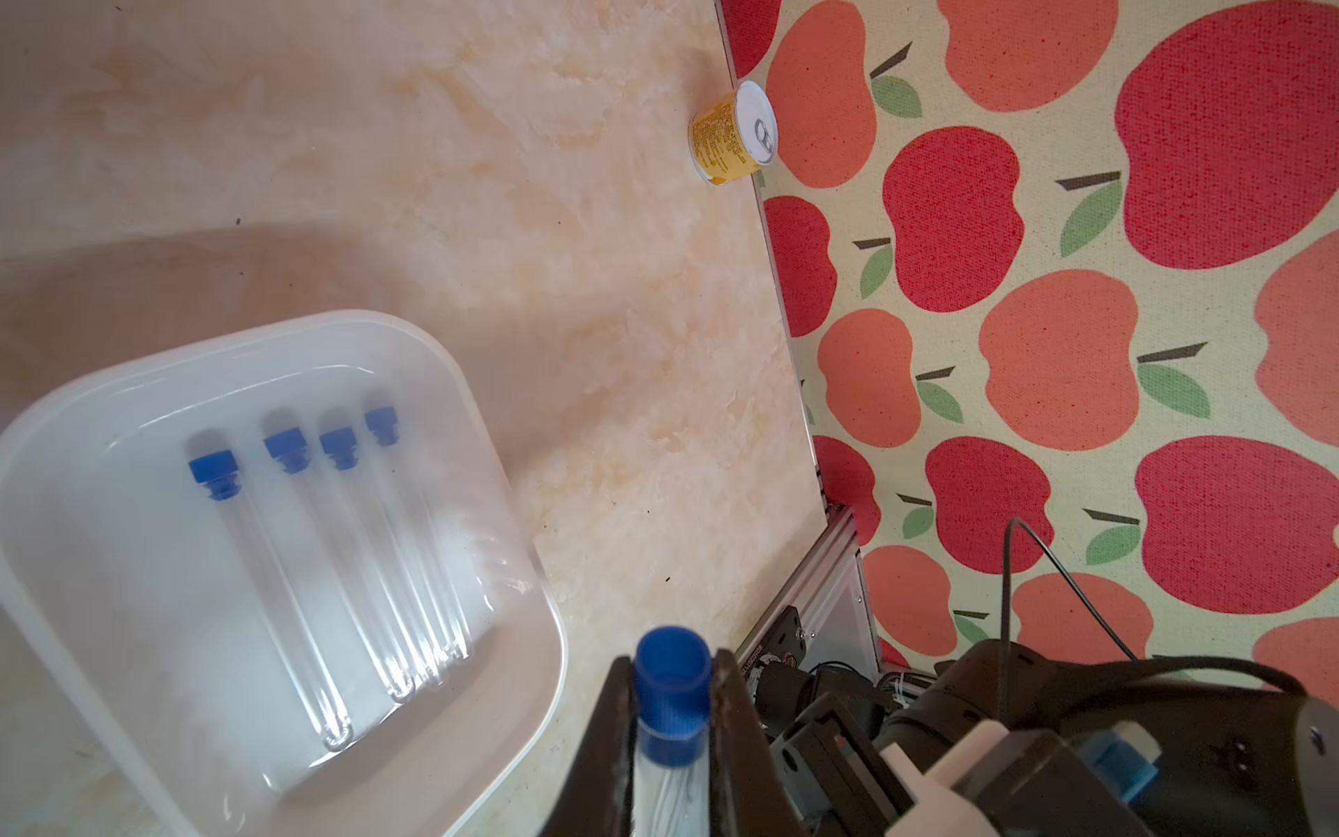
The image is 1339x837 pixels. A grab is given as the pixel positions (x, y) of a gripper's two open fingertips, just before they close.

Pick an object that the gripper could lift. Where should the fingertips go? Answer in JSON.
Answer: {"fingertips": [[717, 89], [749, 181]]}

